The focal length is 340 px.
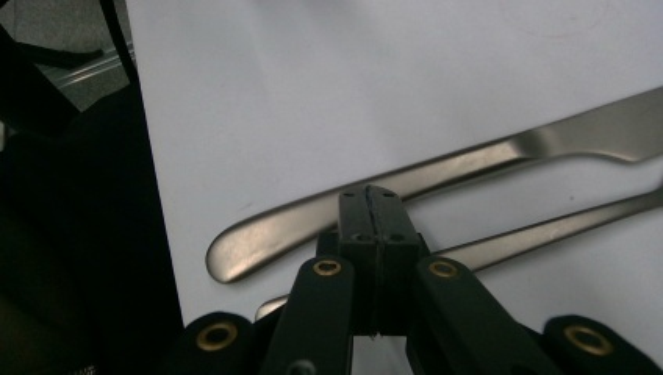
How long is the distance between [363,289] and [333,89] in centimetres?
8.7

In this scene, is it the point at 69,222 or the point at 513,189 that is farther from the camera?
the point at 69,222

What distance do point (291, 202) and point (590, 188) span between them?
0.096 meters

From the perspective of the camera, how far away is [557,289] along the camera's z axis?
0.322ft

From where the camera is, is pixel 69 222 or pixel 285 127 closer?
pixel 285 127

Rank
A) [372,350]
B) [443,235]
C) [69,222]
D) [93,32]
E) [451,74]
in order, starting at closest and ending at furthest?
[372,350] → [443,235] → [451,74] → [69,222] → [93,32]

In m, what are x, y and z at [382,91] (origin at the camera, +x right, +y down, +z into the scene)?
(0.020, -0.037, 0.131)

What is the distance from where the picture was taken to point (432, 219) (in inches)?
4.35

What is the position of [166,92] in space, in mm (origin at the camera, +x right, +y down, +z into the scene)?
(-71, -41, 147)

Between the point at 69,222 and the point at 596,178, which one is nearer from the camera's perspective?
the point at 596,178

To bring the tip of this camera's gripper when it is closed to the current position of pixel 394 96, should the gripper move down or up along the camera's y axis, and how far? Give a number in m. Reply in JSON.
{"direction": "up", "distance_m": 0.041}

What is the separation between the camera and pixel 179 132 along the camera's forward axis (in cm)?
13.9

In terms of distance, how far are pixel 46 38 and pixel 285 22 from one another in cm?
106.0

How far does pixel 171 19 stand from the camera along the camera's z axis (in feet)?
0.535

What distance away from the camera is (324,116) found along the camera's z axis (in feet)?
0.429

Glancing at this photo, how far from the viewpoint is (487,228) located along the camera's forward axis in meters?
0.107

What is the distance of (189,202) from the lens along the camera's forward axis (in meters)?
0.127

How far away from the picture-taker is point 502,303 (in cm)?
9.9

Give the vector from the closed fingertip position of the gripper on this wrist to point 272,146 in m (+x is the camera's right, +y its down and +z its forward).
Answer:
(-0.031, -0.022, 0.017)

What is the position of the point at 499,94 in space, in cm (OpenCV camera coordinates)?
(6.1, -3.4, 12.2)

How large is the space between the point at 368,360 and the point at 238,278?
0.048 m

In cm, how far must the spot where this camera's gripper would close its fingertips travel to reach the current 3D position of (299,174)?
2.6

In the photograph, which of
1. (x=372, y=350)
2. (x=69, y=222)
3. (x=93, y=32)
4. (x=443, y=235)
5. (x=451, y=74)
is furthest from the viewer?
(x=93, y=32)

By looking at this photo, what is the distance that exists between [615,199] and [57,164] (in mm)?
272

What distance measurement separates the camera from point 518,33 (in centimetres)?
13.0

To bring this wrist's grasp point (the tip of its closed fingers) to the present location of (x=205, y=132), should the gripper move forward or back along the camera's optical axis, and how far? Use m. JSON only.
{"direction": "forward", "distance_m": 0.024}

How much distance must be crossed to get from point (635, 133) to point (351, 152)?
9.1cm
